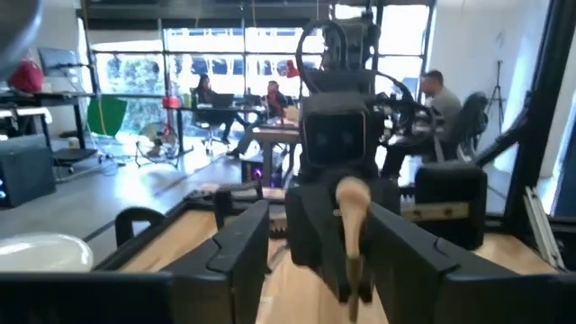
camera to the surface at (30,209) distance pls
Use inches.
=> From the lens, the surface at (30,209) is about 101.2 in away.
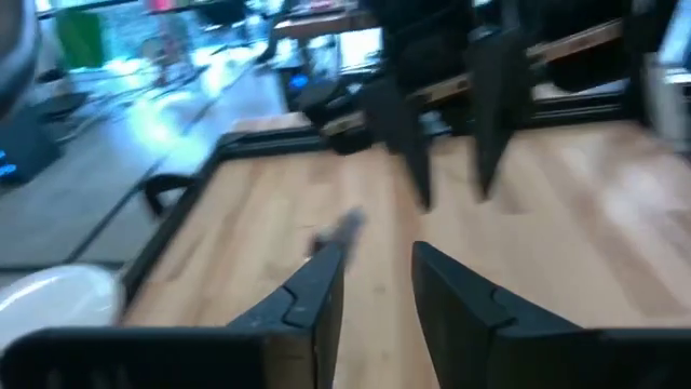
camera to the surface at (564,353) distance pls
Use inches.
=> From the lens, the surface at (564,353) is about 1.7 in away.
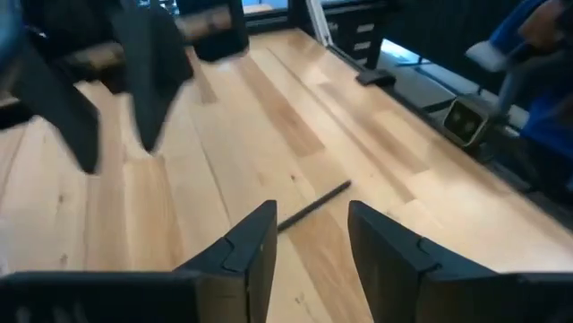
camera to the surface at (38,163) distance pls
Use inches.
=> From the lens, the surface at (38,163) is about 12.5 in away.
